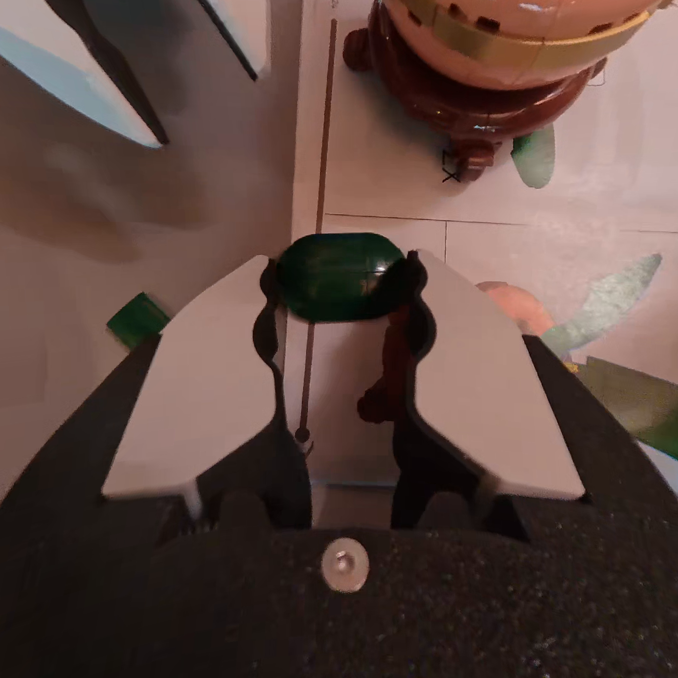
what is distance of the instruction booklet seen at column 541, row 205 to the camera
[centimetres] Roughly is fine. The instruction booklet seen at column 541, row 205 has a depth from the camera of 14 centimetres.
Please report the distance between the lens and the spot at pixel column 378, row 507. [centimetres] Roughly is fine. Seen from the camera, the spot at pixel column 378, row 507 lies at a depth of 14 centimetres.
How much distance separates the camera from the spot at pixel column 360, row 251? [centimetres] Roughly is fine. In this image, the depth of the spot at pixel column 360, row 251 is roughly 13 centimetres.
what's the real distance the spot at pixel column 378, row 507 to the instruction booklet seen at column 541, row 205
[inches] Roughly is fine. The distance from the spot at pixel column 378, row 507 to the instruction booklet seen at column 541, row 205 is 5 inches.
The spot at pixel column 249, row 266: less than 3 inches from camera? no
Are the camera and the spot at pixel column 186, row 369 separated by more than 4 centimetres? yes
